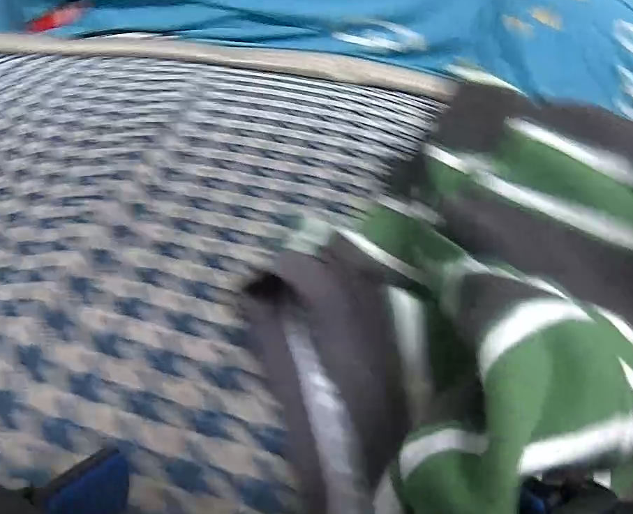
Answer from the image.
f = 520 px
nearest to cam (pixel (93, 333)|pixel (234, 148)) = Pixel (93, 333).
camera depth of pixel (0, 379) = 16.2 cm.
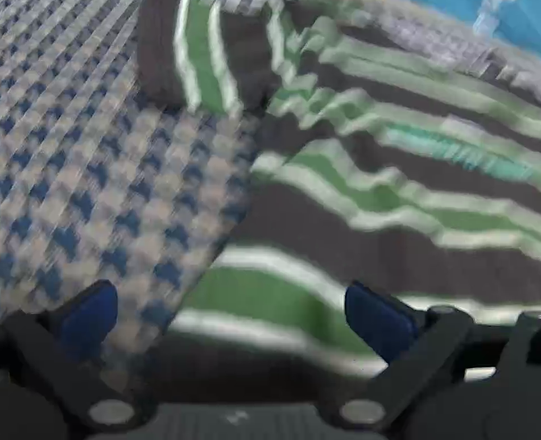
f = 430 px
nearest to cam (pixel (304, 53)|pixel (524, 301)) = Pixel (524, 301).
camera depth of pixel (117, 204) = 19.9 cm.
